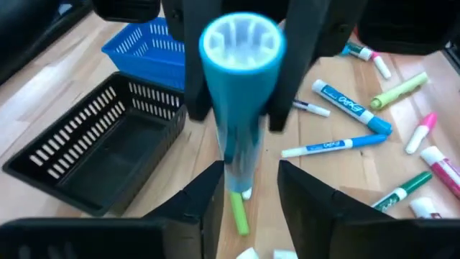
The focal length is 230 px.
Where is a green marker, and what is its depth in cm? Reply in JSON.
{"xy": [406, 189], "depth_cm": 24.5}
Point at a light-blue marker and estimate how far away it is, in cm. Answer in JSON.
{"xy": [371, 139], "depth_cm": 28.4}
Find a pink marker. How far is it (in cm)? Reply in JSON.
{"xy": [428, 121], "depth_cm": 30.3}
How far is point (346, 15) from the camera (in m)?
0.097
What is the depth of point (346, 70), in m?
0.392
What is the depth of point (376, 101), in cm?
32.5
